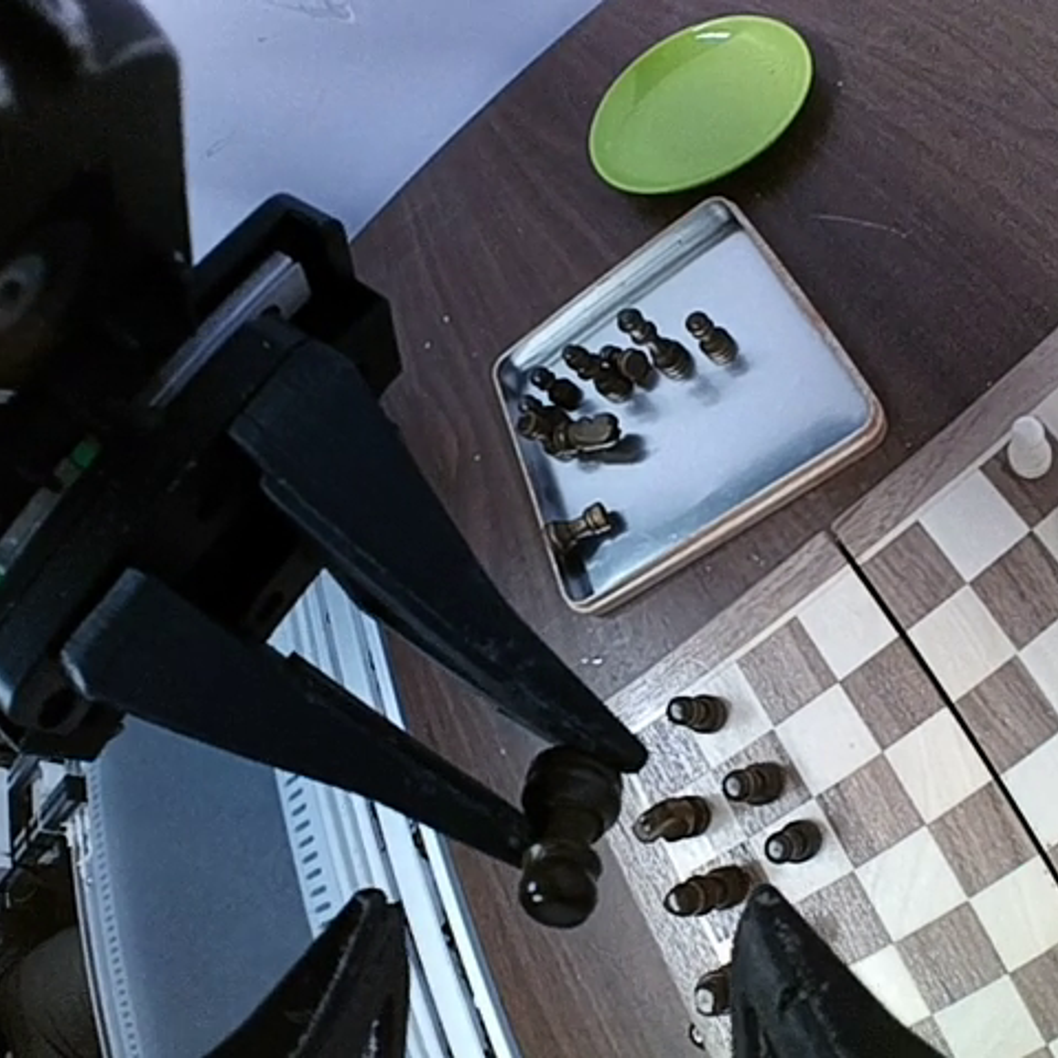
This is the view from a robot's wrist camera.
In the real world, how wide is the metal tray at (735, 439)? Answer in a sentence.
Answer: The width across the metal tray at (735, 439) works out to 17.2 centimeters.
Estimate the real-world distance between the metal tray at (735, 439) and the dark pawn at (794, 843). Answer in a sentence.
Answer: As the crow flies, the metal tray at (735, 439) to the dark pawn at (794, 843) is 18.0 centimeters.
